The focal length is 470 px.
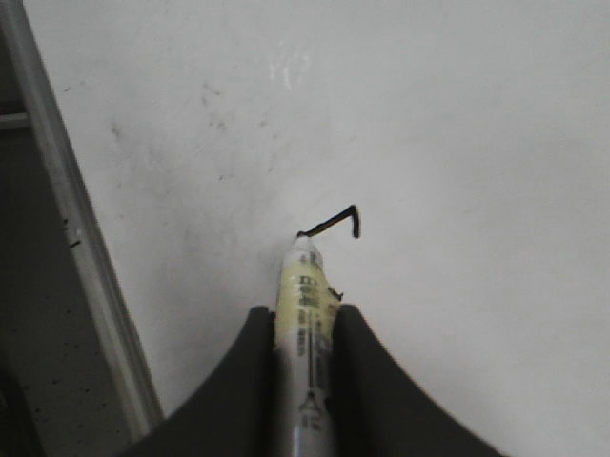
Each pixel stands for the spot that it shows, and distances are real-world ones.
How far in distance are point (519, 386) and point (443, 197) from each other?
0.071 metres

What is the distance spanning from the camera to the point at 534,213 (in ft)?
0.543

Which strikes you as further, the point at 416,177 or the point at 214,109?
the point at 214,109

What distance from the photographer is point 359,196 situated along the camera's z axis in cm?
19.1

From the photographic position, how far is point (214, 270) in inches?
8.37

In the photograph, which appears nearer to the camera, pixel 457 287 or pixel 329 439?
pixel 329 439

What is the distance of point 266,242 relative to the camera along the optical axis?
20.4 cm

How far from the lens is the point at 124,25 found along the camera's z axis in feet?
0.825

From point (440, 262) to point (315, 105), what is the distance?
0.085 metres

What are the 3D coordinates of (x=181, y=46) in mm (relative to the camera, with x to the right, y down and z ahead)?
(-64, -86, 235)

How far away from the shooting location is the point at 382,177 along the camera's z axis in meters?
0.188

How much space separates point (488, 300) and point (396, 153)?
65 mm

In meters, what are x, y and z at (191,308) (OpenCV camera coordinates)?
(-0.054, 0.042, 0.215)

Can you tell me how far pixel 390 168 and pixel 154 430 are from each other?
0.463ft

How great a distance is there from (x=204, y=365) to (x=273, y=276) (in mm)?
52

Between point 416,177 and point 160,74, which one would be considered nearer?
point 416,177

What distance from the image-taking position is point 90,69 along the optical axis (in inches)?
10.12

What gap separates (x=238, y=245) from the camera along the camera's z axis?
209mm

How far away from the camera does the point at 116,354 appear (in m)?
0.223

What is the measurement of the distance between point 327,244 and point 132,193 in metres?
0.108

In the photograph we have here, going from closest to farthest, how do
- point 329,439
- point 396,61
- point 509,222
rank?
1. point 329,439
2. point 509,222
3. point 396,61

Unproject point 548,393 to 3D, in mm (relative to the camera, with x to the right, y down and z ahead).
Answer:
(80, 59, 158)

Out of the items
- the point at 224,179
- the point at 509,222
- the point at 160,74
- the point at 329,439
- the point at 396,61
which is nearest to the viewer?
the point at 329,439
